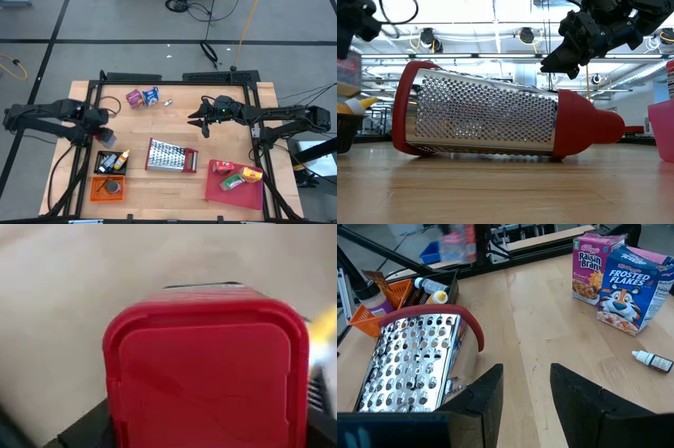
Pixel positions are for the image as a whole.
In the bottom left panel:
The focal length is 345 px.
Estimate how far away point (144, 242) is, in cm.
22.6
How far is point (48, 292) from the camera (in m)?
0.221
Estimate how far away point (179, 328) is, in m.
0.075
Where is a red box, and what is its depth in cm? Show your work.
Location: (203, 418)
Edges: (109, 409), (306, 409)
Size in the image = 306 - 109 = 197 px
Real size ≈ 4.6 cm
Depth = focal length * real size / size in the image = 345 * 4.6 / 197 = 8.1 cm
